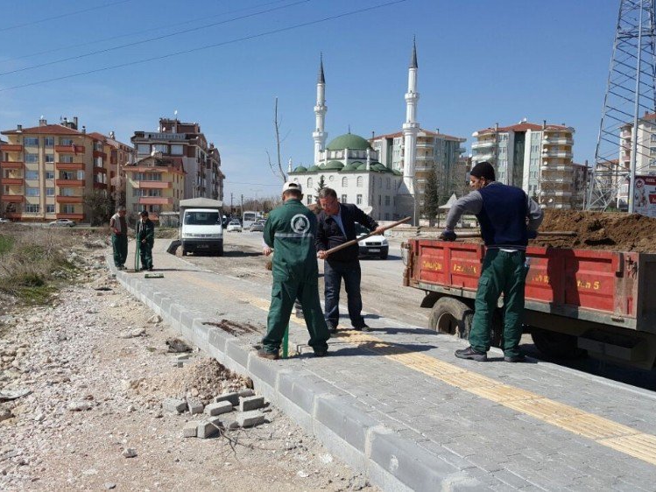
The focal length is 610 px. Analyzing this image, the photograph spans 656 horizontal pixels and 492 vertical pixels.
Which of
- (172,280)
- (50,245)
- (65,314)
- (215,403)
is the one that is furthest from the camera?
(50,245)

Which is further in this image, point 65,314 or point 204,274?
point 204,274

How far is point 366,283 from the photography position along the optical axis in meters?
16.6

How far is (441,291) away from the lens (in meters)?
8.00

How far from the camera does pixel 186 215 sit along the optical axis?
1099 inches

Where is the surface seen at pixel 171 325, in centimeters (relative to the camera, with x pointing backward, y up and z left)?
(-996, -131, 259)

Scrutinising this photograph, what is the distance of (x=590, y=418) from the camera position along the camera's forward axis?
4460 millimetres

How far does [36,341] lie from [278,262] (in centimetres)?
494

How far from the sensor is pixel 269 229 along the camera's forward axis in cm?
620

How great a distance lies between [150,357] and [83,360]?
0.92 m

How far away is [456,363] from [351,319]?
201 cm

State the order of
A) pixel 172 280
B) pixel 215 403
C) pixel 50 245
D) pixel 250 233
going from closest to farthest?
1. pixel 215 403
2. pixel 172 280
3. pixel 50 245
4. pixel 250 233

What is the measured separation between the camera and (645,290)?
543 cm

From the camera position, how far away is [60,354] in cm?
814

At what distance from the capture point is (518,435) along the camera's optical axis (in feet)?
13.4

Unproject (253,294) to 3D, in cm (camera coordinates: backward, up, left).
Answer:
(-1208, -97, 148)

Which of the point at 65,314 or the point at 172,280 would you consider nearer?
the point at 65,314

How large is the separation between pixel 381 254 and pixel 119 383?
20076 mm

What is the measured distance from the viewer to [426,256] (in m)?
8.38

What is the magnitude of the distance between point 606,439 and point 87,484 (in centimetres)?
346

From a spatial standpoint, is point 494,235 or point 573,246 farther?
point 573,246

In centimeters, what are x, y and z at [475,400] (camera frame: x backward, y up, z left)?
(-485, -121, -114)

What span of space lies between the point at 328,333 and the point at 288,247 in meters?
1.01
